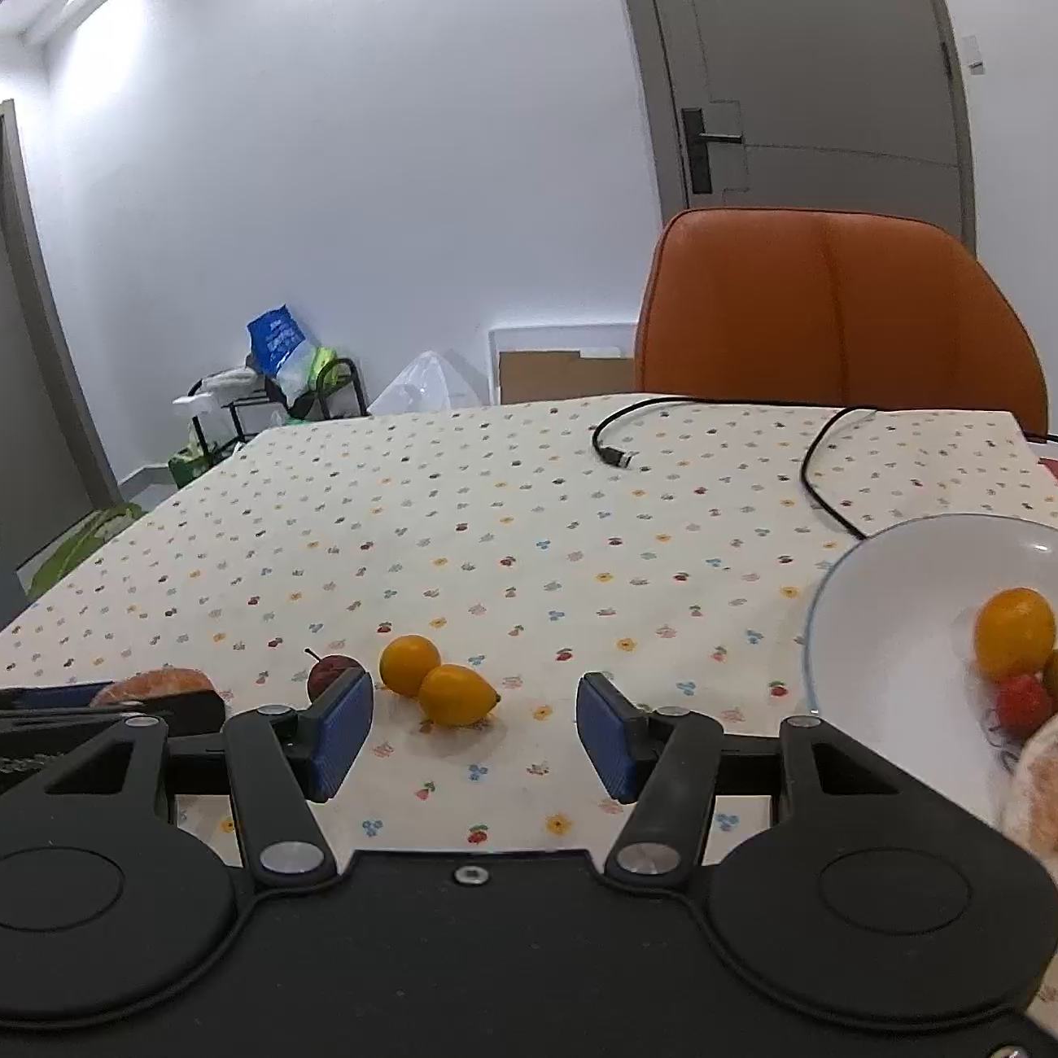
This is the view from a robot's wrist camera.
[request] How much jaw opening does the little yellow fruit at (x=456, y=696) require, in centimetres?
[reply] 2.5
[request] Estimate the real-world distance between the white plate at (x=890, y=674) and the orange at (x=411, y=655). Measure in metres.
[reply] 0.186
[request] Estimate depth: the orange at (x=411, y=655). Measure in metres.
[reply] 0.232
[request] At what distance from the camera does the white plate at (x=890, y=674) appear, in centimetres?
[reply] 18.4
